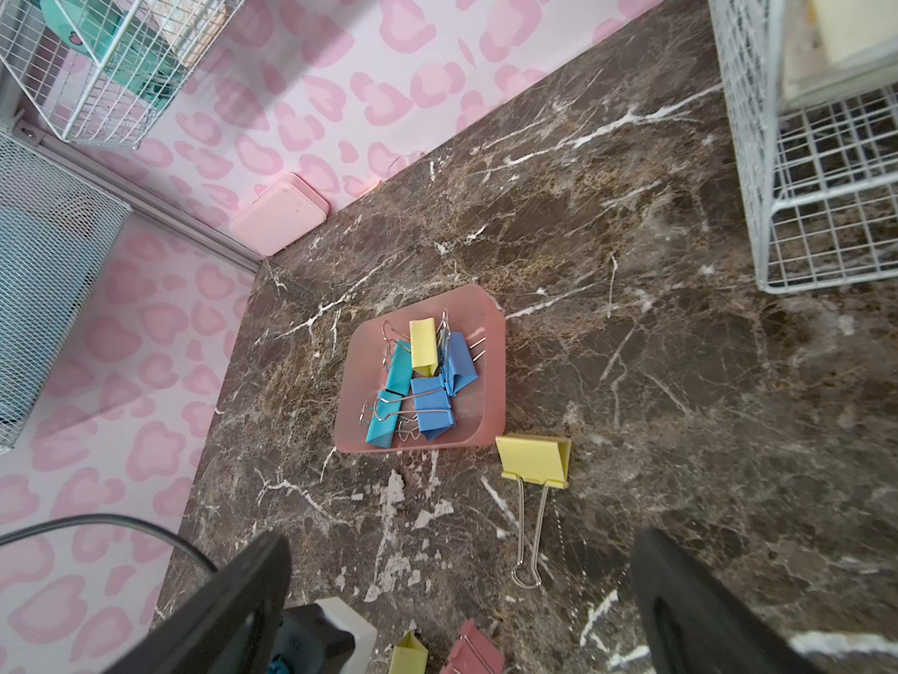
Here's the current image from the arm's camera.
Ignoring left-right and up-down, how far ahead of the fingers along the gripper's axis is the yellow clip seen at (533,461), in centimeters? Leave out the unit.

14.6

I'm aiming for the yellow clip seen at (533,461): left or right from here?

right

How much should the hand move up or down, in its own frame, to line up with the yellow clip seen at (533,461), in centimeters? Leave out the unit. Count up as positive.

-10.9

